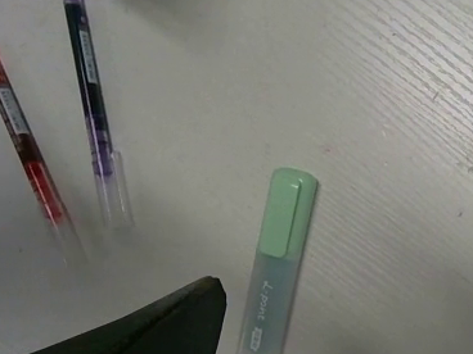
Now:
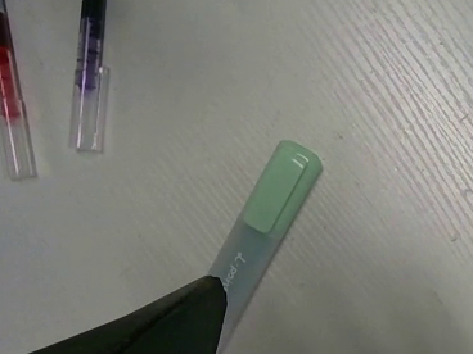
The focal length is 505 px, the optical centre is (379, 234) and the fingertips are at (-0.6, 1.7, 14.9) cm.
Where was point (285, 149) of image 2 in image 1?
[280, 176]
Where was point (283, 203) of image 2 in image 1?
[289, 226]
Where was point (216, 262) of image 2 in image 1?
[248, 295]
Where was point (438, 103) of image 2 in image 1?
[407, 90]
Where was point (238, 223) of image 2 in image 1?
[258, 254]
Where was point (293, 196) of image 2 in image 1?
[297, 217]
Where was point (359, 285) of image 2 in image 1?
[381, 281]
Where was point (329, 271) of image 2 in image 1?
[351, 276]
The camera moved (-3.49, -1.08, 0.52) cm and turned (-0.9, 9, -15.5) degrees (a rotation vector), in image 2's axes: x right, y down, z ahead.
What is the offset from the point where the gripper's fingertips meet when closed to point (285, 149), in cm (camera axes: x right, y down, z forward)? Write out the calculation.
In image 1: (280, 176)
Lens distortion: small
Without the rotation = (280, 176) rotated by (0.9, -9, 15.5) degrees = (216, 129)
Shift in x = 216 - 285 = -69 px
Pixels from centre = 216 - 379 = -163 px
Depth = (focal length * move right - pixels from centre * move ahead) / shift = (505 * (-3.49) - (-163) * 0.52) / (-69) = (-1762.45 - (-84.76)) / (-69) = -1677.69 / (-69) = 24.3 cm
Right of the camera = (x - centre x) * depth / focal length = (285 - 379) * 24.3 / 505 = -4.5 cm
Down from the camera = (y - centre y) * depth / focal length = (149 - 234) * 24.3 / 505 = -4.1 cm
From the fingertips = (right, down, depth) - fingertips = (-4.5, -4.1, 24.3) - (-0.6, 1.7, 14.9) = (-3.9, -5.8, 9.4) cm
If I closed now, would that point be between the fingertips? no
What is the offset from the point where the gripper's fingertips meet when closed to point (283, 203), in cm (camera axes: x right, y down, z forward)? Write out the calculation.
In image 1: (289, 226)
Lens distortion: small
Without the rotation = (289, 226) rotated by (0.9, -9, 15.5) degrees = (212, 182)
Shift in x = 212 - 283 = -71 px
Pixels from centre = 212 - 379 = -167 px
Depth = (focal length * move right - pixels from centre * move ahead) / shift = (505 * (-3.49) - (-167) * 0.52) / (-71) = (-1762.45 - (-86.84)) / (-71) = -1675.61 / (-71) = 23.6 cm
Right of the camera = (x - centre x) * depth / focal length = (283 - 379) * 23.6 / 505 = -4.5 cm
Down from the camera = (y - centre y) * depth / focal length = (203 - 234) * 23.6 / 505 = -1.4 cm
From the fingertips = (right, down, depth) - fingertips = (-4.5, -1.4, 23.6) - (-0.6, 1.7, 14.9) = (-3.9, -3.1, 8.7) cm
If I closed now, would that point be between the fingertips? no
